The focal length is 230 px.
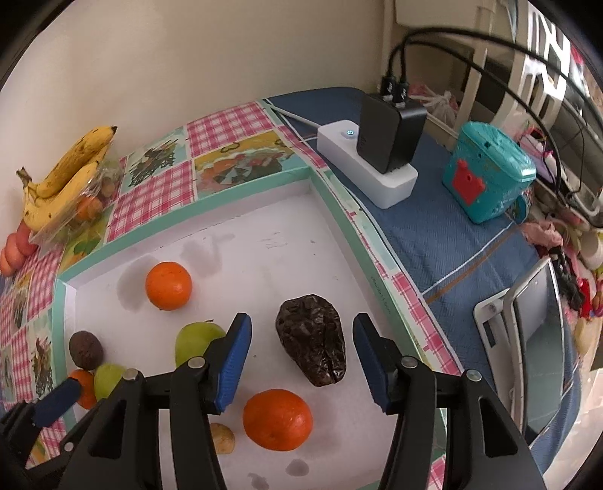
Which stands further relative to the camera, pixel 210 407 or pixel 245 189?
pixel 245 189

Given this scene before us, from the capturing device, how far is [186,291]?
0.14 m

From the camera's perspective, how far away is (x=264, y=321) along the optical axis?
15.0 cm

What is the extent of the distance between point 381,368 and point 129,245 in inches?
8.28

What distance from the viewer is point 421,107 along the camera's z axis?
133mm

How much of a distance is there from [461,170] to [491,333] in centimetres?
15.6

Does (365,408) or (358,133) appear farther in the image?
(358,133)

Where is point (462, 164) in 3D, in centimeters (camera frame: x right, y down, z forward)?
(15.9, -9.3, 17.3)

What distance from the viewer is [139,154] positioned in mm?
286

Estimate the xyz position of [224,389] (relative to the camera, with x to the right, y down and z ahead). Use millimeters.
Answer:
(-27, 46, 69)

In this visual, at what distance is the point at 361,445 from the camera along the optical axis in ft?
0.36

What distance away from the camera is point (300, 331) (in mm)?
117

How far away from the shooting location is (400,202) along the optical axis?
0.667 ft

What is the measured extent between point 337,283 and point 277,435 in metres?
0.11

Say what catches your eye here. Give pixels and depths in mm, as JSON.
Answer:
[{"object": "dark wrinkled fruit", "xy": [312, 339], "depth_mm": 116}, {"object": "orange", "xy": [278, 419], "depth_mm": 95}]

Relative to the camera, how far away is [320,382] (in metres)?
0.12

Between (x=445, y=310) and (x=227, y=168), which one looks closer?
(x=445, y=310)

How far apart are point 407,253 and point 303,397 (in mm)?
133
